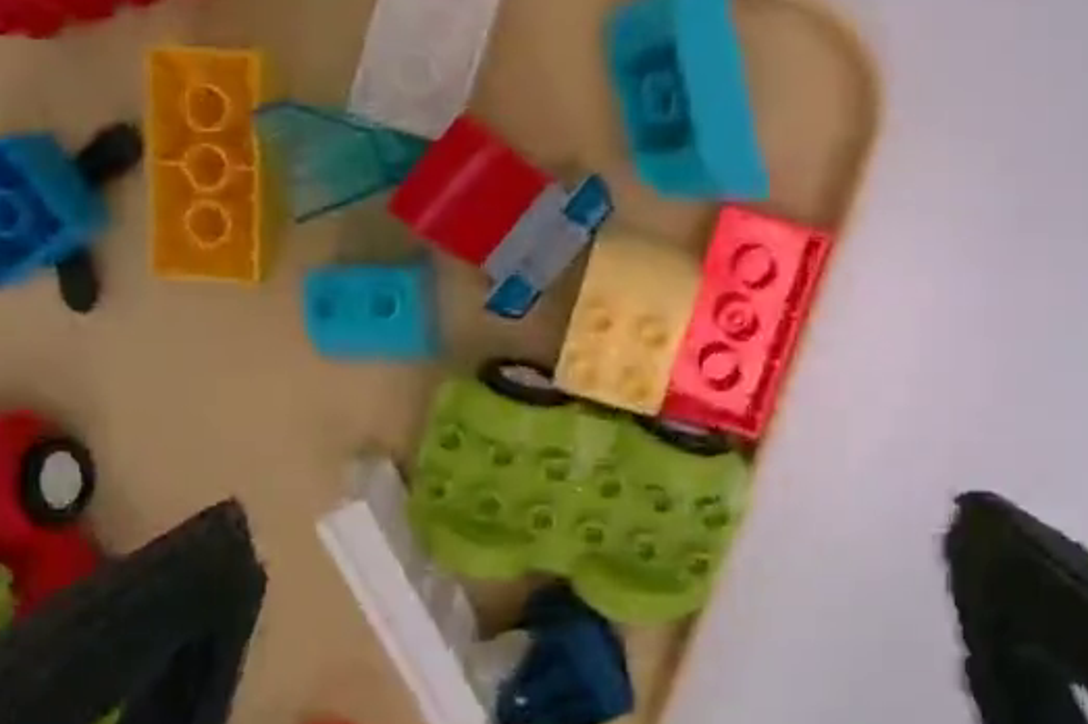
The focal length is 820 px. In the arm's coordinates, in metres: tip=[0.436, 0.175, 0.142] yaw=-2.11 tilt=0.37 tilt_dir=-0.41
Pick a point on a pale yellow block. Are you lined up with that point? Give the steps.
Pale yellow block: at (629, 325)
Spot straight below the gripper: (628, 319)
Error right in the picture ≈ 0.000 m
Error up in the picture ≈ -0.002 m
Picture right, in the arm's axes = (cos(yaw), sin(yaw)) = (cos(-2.11), sin(-2.11)) = (-0.513, -0.858)
Picture up, in the arm's axes = (-sin(yaw), cos(yaw)) = (0.858, -0.513)
Move = error right × picture right + error up × picture up = 0.000 × (-0.513, -0.858) + (-0.002) × (0.858, -0.513) = (-0.002, 0.001) m
New position = tip + move = (0.436, 0.175) + (-0.002, 0.001) = (0.434, 0.176) m
Distance to move = √((-0.002)² + 0.001²) = 0.002 m
Lined up (within 0.02 m)? 0.002 < 0.02, so yes
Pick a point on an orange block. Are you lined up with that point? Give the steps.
Orange block: at (204, 167)
Spot straight below the gripper: (628, 319)
Error right in the picture ≈ -0.121 m
Error up in the picture ≈ 0.046 m
Picture right, in the arm's axes = (cos(yaw), sin(yaw)) = (cos(-2.11), sin(-2.11)) = (-0.513, -0.858)
Picture up, in the arm's axes = (-sin(yaw), cos(yaw)) = (0.858, -0.513)
Move = error right × picture right + error up × picture up = -0.121 × (-0.513, -0.858) + 0.046 × (0.858, -0.513) = (0.102, 0.080) m
New position = tip + move = (0.436, 0.175) + (0.102, 0.080) = (0.538, 0.255) m
Distance to move = √(0.102² + 0.080²) = 0.130 m
Lined up (within 0.02 m)? 0.130 ≥ 0.02, so no
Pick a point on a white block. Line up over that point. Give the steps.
White block: at (433, 13)
Spot straight below the gripper: (628, 319)
Error right in the picture ≈ -0.054 m
Error up in the picture ≈ 0.088 m
Picture right, in the arm's axes = (cos(yaw), sin(yaw)) = (cos(-2.11), sin(-2.11)) = (-0.513, -0.858)
Picture up, in the arm's axes = (-sin(yaw), cos(yaw)) = (0.858, -0.513)
Move = error right × picture right + error up × picture up = -0.054 × (-0.513, -0.858) + 0.088 × (0.858, -0.513) = (0.103, 0.001) m
New position = tip + move = (0.436, 0.175) + (0.103, 0.001) = (0.539, 0.176) m
Distance to move = √(0.103² + 0.001²) = 0.103 m
Lined up before the move (within 0.02 m)? 0.103 ≥ 0.02, so no
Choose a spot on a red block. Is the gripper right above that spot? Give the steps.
Red block: at (747, 321)
Spot straight below the gripper: (628, 319)
Error right in the picture ≈ 0.035 m
Error up in the picture ≈ -0.002 m
Picture right, in the arm's axes = (cos(yaw), sin(yaw)) = (cos(-2.11), sin(-2.11)) = (-0.513, -0.858)
Picture up, in the arm's axes = (-sin(yaw), cos(yaw)) = (0.858, -0.513)
Move = error right × picture right + error up × picture up = 0.035 × (-0.513, -0.858) + (-0.002) × (0.858, -0.513) = (-0.020, -0.029) m
New position = tip + move = (0.436, 0.175) + (-0.020, -0.029) = (0.416, 0.146) m
Distance to move = √((-0.020)² + (-0.029)²) = 0.035 m
Lined up (within 0.02 m)? 0.035 ≥ 0.02, so no
